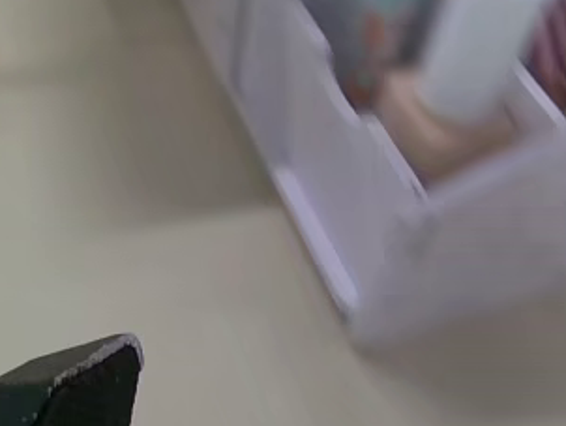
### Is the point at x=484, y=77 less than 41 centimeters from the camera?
yes

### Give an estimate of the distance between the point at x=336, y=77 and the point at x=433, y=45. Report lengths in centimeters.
approximately 6.2 centimeters

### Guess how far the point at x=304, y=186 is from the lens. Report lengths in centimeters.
approximately 26.8 centimeters

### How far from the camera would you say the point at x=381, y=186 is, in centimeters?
approximately 22.0 centimeters

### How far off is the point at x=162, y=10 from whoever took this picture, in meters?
approximately 0.354 meters

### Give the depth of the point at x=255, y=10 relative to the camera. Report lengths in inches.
approximately 10.7 inches

